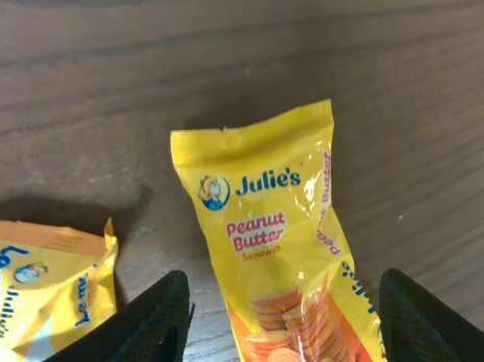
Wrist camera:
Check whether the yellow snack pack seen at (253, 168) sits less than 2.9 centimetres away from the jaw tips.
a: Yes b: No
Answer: b: No
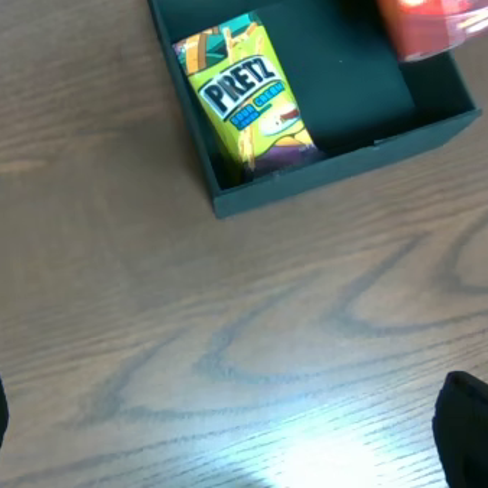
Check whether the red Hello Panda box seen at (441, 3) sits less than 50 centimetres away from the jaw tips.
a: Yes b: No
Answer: a: Yes
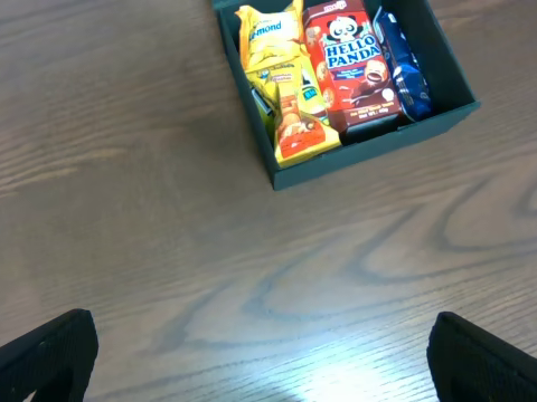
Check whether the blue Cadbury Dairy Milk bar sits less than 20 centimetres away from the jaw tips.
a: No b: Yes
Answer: a: No
